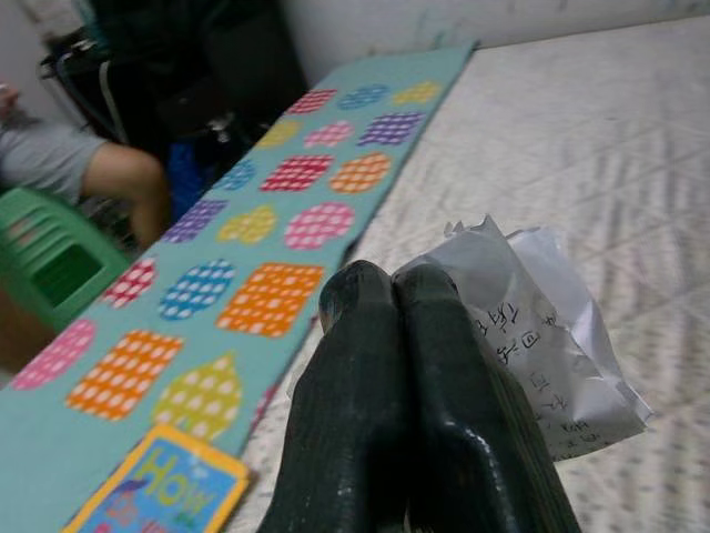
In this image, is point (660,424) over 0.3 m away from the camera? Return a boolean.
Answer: true
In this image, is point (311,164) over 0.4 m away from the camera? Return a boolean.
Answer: true
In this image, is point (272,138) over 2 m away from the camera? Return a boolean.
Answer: false
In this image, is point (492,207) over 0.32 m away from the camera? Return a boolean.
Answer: true
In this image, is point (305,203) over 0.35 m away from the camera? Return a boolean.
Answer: true
